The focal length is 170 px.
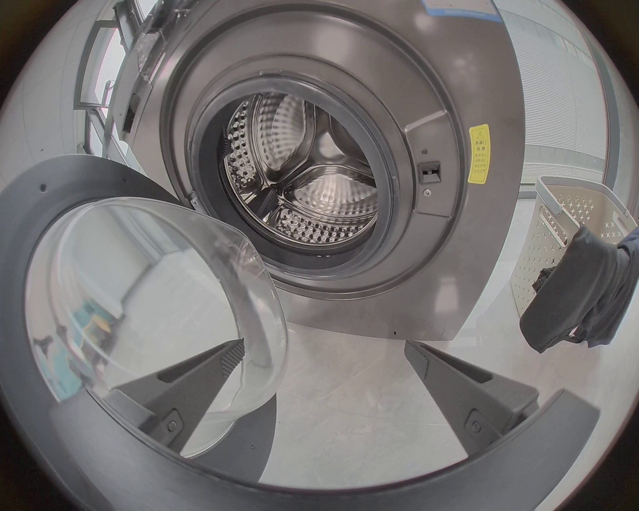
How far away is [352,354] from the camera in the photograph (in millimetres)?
474

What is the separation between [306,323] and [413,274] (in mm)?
441

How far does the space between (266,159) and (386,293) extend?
1.728 ft

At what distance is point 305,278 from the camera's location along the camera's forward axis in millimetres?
344

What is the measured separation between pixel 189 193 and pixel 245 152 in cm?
26.9

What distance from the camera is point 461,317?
0.280 metres

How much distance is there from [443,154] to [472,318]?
51.3cm

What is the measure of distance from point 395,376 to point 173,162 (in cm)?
68.5

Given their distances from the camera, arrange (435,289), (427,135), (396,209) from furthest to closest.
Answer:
(435,289)
(396,209)
(427,135)

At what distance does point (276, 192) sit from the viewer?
561mm

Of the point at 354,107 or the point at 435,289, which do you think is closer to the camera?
the point at 354,107

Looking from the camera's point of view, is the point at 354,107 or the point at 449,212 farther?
the point at 449,212

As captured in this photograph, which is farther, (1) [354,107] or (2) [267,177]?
(2) [267,177]

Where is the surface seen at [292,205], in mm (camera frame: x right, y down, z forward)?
(-95, -172, 575)

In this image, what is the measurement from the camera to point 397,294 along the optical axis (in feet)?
0.939

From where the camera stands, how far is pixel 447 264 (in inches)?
7.99

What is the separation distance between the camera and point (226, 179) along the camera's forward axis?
0.298 metres

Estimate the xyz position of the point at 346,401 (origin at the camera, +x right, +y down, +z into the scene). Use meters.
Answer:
(0.071, 0.395, 0.379)

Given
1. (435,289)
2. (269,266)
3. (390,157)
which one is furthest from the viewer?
(269,266)

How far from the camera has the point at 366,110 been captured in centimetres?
12.0

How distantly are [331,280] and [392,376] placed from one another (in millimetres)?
332

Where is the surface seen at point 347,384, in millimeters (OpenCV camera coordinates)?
(78, 362, 413)

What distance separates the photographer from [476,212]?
0.460 feet
